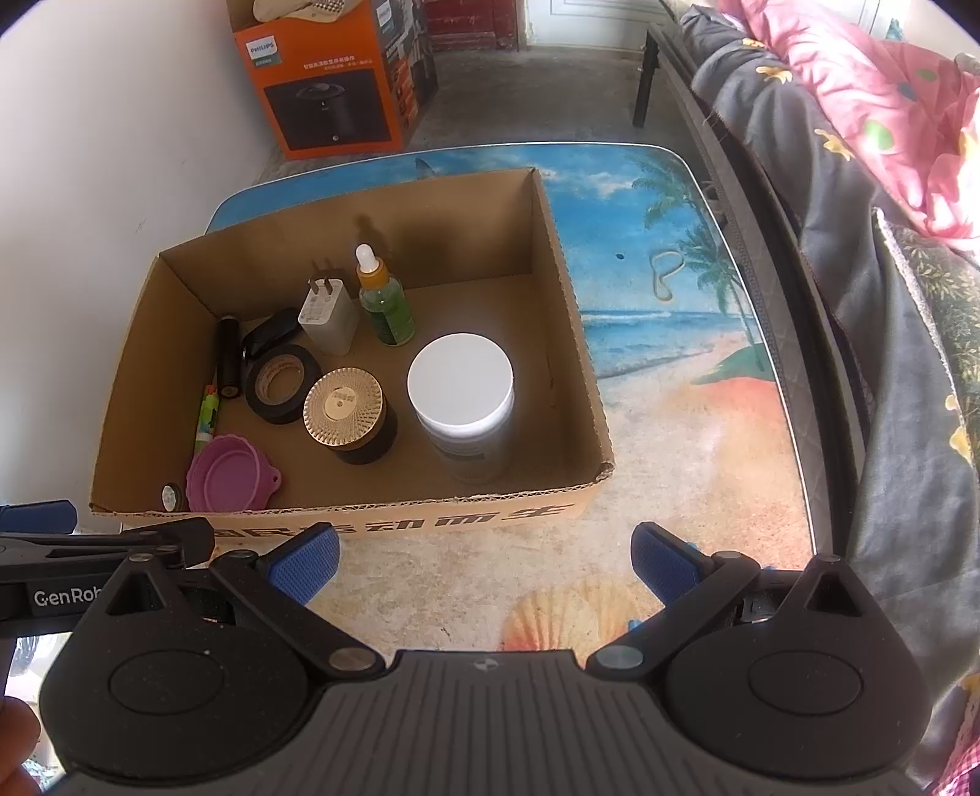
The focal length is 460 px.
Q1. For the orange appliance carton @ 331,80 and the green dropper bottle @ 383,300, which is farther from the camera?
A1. The orange appliance carton.

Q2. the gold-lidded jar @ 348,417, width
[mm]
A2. Approximately 52 mm.

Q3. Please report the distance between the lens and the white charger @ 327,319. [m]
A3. Approximately 0.308 m.

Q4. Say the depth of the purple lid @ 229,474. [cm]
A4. Approximately 30.8 cm.

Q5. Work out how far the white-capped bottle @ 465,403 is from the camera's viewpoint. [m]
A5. Approximately 0.209 m.

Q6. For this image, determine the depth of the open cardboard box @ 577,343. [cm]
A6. Approximately 21.3 cm.

